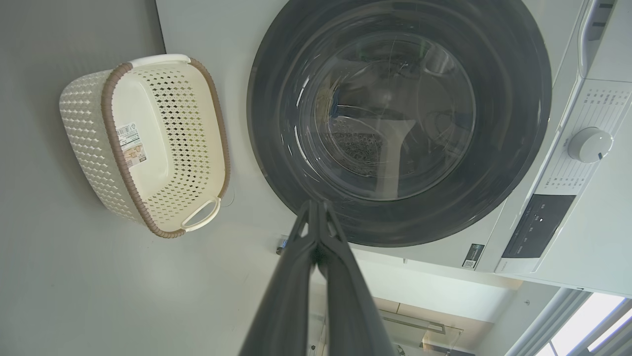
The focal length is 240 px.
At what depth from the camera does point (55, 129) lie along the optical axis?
34.4cm

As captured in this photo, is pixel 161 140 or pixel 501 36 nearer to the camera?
pixel 501 36

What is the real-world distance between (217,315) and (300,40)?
0.904 meters

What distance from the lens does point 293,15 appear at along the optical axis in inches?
14.03

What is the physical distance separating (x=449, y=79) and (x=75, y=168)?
0.618 m

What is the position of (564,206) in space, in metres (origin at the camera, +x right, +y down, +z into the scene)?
(0.436, 0.062, 0.402)

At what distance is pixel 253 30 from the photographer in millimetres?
402

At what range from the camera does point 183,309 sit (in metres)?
0.662

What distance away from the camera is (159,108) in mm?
472

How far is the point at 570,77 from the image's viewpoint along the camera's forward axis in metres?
0.317

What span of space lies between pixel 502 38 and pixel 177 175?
62.7 cm

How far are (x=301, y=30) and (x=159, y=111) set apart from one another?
325mm

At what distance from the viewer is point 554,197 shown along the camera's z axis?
0.399m

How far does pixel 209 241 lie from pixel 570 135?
0.872 m

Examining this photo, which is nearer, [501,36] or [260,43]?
[501,36]

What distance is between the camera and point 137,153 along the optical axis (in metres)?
0.475

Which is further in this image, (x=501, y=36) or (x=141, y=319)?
(x=141, y=319)

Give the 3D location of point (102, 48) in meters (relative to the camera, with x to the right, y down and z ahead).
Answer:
(-0.372, -0.215, 0.402)

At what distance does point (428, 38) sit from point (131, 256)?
0.682 metres

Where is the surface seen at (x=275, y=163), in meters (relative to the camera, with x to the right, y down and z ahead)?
(-0.076, -0.015, 0.465)

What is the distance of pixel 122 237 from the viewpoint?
467 mm
